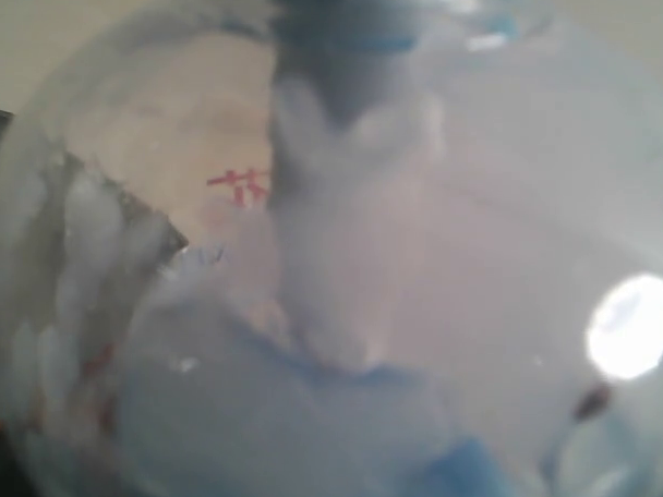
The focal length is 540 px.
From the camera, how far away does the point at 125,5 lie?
1.215 feet

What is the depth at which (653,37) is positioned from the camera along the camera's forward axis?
1.250ft

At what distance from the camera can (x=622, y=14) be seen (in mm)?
377

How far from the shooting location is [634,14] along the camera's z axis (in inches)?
14.74

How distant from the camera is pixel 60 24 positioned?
33.2 centimetres

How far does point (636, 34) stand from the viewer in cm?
38.2

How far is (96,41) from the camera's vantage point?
13.04 inches

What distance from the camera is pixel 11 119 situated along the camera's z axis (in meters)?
0.24

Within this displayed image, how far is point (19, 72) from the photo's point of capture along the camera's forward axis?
0.29 meters
